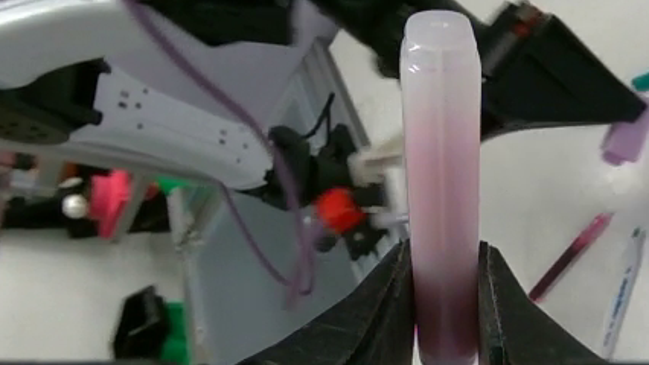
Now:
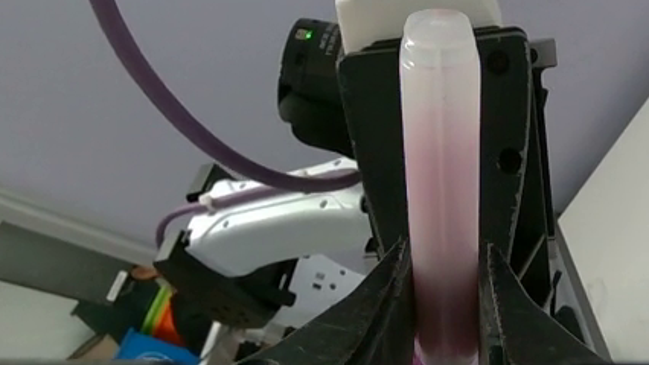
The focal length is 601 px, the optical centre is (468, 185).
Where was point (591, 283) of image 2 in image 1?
[362, 102]
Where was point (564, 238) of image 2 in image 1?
[337, 64]
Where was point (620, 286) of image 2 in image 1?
[385, 101]
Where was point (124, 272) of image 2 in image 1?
out of view
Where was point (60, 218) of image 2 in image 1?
out of view
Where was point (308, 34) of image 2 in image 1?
moved
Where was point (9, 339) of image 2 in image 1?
out of view
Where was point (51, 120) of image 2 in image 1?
out of view
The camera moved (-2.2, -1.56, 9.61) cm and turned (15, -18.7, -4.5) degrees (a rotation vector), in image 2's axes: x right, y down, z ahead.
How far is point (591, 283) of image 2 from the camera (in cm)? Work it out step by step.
Same point in image 1: (362, 102)
Lens distortion: small
Corrected for the turn = (362, 102) rotated by (-15, 18.7, 4.5) degrees = (561, 261)
Disparity in x = 561 − 591 = -30 px
Pixels from centre = 561 − 468 = 93 px
Depth = (focal length × move right − pixels from centre × move ahead) / disparity = (601 × (-2.2) − 93 × 9.61) / (-30) = (-1322.2 − 893.73) / (-30) = -2215.93 / (-30) = 73.9 cm
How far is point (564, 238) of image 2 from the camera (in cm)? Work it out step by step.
Same point in image 1: (337, 64)
Lens distortion: small
Corrected for the turn = (337, 64) rotated by (-15, 18.7, 4.5) degrees = (540, 223)
Disparity in x = 540 − 564 = -24 px
Pixels from centre = 540 − 468 = 72 px
Depth = (focal length × move right − pixels from centre × move ahead) / disparity = (601 × (-2.2) − 72 × 9.61) / (-24) = (-1322.2 − 691.92) / (-24) = -2014.12 / (-24) = 83.9 cm
